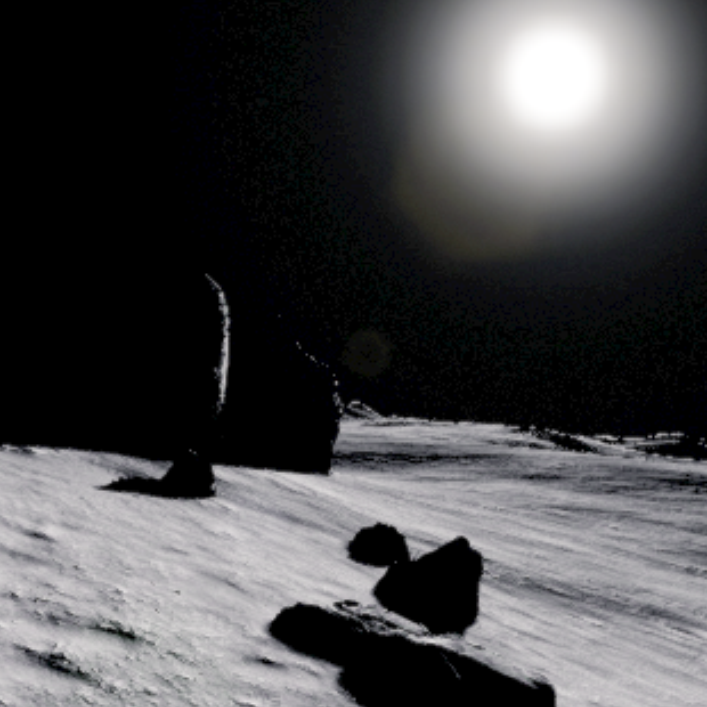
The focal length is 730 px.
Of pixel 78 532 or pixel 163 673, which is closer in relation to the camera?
pixel 163 673

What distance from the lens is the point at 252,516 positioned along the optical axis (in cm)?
1622

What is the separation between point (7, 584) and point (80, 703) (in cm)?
248

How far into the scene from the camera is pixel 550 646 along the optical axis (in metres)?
11.7

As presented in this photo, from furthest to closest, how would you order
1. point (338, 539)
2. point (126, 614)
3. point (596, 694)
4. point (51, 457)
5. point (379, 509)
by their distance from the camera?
point (379, 509), point (338, 539), point (51, 457), point (596, 694), point (126, 614)

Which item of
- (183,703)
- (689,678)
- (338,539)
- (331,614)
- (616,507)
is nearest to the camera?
(183,703)

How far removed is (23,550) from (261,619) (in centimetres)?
279

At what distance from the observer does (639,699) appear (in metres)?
9.71

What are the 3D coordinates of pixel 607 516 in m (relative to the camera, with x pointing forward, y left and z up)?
(43.26, -14.99, -10.08)

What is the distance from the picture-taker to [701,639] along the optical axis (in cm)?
1748

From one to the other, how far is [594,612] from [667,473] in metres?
55.6

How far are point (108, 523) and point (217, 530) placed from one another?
8.69 feet

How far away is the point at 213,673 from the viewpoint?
5759 mm

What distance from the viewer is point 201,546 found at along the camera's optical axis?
1099cm

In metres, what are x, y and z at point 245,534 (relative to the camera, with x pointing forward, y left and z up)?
(13.41, 2.07, -3.53)

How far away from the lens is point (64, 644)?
549 cm

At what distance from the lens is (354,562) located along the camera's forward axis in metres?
14.5

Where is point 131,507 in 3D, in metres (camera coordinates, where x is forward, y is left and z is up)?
(12.49, 3.95, -2.82)

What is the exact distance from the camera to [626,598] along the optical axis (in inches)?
829

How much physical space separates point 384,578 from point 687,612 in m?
12.5

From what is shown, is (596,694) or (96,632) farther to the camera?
(596,694)

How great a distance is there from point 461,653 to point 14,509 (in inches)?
255

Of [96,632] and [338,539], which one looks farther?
[338,539]
